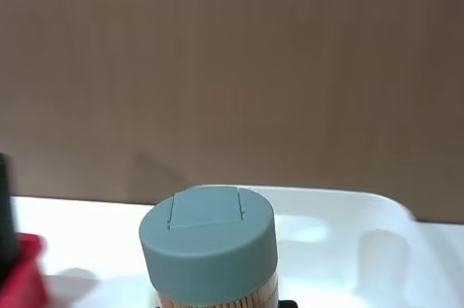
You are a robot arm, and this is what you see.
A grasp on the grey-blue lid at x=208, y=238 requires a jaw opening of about 1.6 inches.
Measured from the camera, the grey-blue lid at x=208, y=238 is 4.7 inches away.
